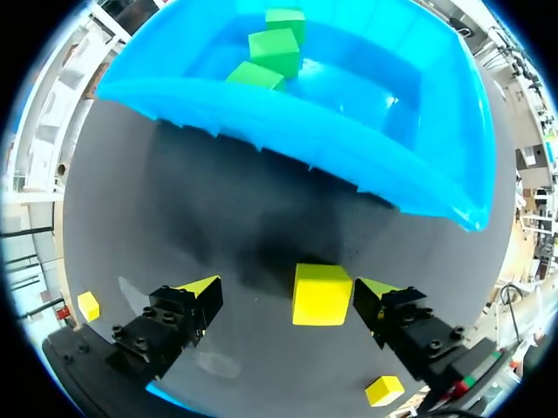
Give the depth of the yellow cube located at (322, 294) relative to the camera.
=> I'd estimate 89 mm.
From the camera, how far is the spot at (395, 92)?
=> Depth: 109 mm.
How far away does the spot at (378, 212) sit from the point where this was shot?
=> I'd say 118 mm.
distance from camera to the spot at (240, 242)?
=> The depth is 120 mm.
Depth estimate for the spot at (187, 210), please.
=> Close to 120 mm.
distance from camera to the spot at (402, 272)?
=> Roughly 119 mm.
